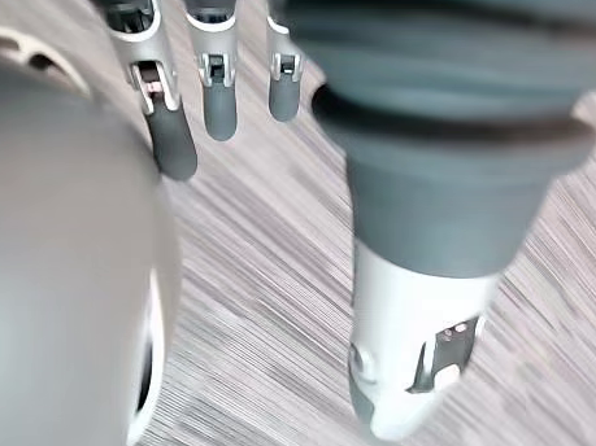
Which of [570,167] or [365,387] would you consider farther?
[365,387]

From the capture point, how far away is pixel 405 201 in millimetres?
63

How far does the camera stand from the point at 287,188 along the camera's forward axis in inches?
25.82

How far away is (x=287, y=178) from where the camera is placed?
2.154 feet

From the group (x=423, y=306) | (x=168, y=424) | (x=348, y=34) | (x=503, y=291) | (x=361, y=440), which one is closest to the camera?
(x=348, y=34)

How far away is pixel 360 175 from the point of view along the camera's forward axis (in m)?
0.066

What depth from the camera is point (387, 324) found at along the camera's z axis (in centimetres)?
7.7

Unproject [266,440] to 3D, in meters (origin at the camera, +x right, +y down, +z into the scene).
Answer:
(-0.049, 0.338, 0.630)

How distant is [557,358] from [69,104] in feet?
3.695

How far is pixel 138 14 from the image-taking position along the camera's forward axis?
10.5cm

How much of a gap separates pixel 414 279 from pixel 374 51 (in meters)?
0.039

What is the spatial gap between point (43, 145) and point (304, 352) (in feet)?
2.104

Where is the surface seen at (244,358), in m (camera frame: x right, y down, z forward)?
(-0.083, 0.208, 0.615)

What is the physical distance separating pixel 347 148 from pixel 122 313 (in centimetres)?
4.8

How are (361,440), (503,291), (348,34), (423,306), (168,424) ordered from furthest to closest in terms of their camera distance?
(503,291) → (361,440) → (168,424) → (423,306) → (348,34)

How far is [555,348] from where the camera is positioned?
938 millimetres

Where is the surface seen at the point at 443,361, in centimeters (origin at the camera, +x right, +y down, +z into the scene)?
(3.0, 2.8, 8.4)

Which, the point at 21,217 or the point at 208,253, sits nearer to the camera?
the point at 21,217

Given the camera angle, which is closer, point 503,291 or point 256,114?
point 256,114

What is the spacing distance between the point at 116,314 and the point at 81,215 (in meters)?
0.018

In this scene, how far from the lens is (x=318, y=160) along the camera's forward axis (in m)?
0.688

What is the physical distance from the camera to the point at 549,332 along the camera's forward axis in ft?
3.063

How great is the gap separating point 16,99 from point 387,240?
6.4 cm
